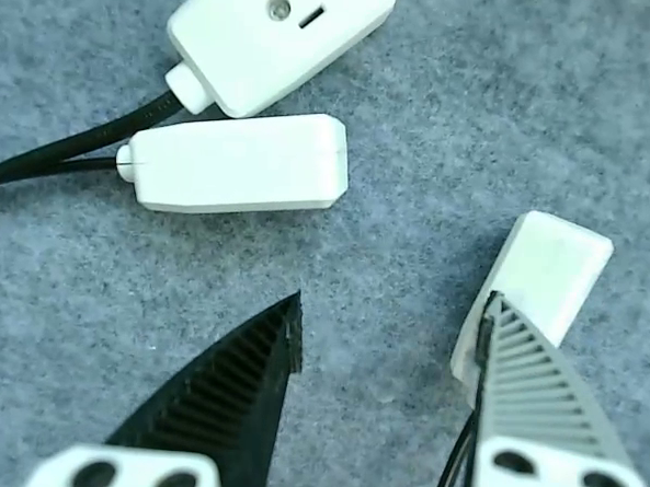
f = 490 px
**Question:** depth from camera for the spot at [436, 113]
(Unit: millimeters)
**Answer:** ~135mm

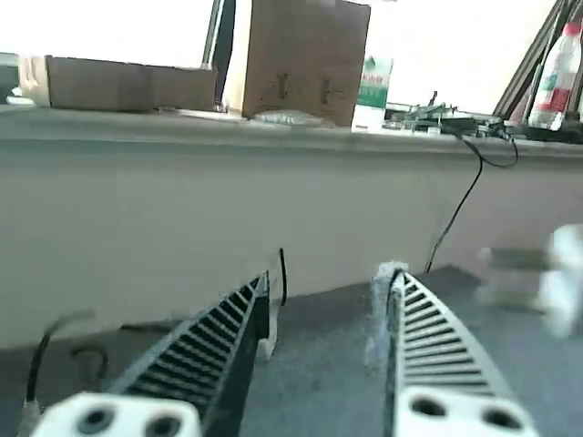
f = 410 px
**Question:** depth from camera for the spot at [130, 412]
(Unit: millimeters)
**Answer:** ~73mm

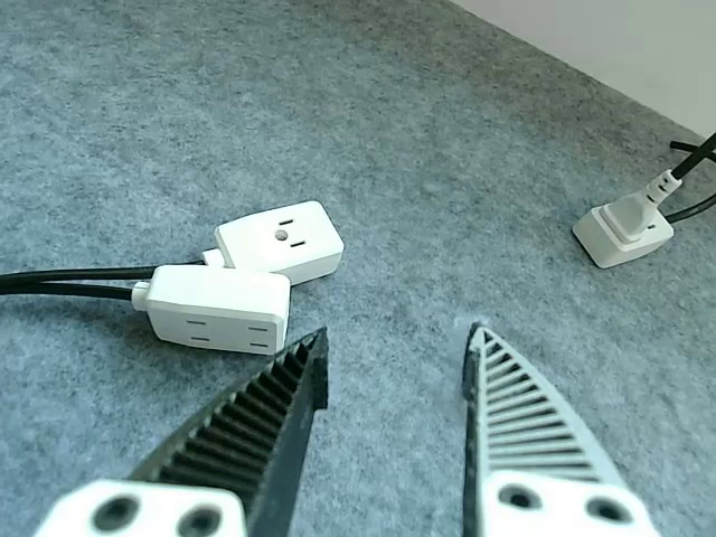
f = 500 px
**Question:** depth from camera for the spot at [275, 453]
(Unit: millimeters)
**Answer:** ~91mm

